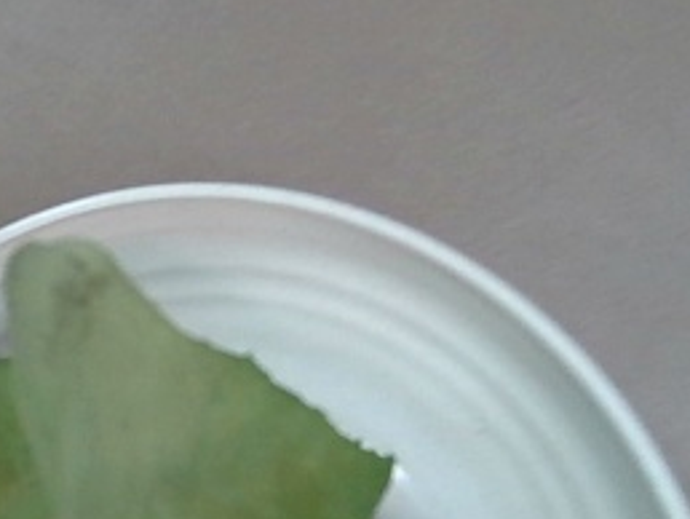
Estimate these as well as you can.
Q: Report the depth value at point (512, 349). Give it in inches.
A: About 7.7 in
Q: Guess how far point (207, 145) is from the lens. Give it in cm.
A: About 23.2 cm
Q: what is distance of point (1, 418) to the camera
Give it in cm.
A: About 13.1 cm
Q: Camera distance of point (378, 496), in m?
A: About 0.145 m
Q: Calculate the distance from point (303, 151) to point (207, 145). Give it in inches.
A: About 0.9 in
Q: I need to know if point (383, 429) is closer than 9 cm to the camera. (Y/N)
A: N
